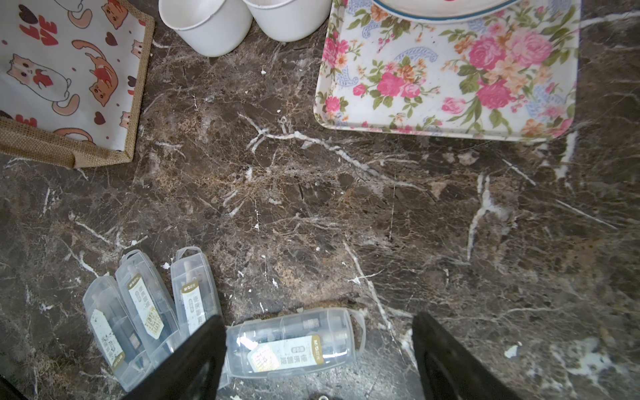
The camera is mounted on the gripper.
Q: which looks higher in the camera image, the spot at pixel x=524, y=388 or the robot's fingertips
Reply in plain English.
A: In the camera image, the robot's fingertips appear higher than the spot at pixel x=524, y=388.
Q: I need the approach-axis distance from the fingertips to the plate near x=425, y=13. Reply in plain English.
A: Along the gripper's pointing direction, the plate near x=425, y=13 lies ahead of the fingertips by 7.7 in.
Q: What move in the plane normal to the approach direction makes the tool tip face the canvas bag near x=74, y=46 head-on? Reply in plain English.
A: Relative to where the gripper currently aims, the canvas bag near x=74, y=46 lies 11.5 in to the left and 4.7 in up.
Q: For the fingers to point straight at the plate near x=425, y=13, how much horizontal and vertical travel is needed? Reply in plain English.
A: In its own frame, the gripper should go toward the plate near x=425, y=13 by 3.8 in to the right and 5.5 in up.
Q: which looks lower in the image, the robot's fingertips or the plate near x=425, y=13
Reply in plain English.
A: In the image, the robot's fingertips appear lower than the plate near x=425, y=13.
